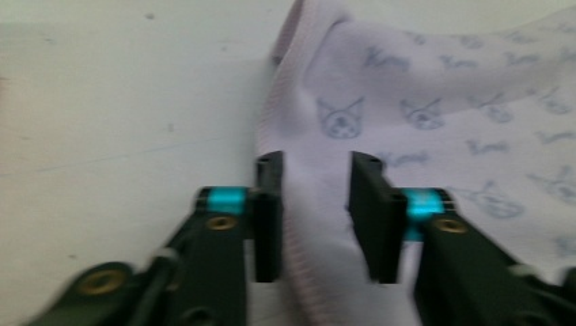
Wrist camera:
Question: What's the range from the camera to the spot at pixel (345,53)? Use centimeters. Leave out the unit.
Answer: 15.9

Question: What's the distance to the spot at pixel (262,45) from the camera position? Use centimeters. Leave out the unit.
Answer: 19.4

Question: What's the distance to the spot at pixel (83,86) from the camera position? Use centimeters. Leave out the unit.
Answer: 15.0

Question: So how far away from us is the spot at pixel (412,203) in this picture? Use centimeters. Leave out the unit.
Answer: 7.6

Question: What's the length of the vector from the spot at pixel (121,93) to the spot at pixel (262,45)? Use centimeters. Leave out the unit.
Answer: 9.1

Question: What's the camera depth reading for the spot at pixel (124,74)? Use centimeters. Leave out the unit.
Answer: 15.9

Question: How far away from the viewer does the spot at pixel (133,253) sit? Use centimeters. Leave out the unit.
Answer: 10.6

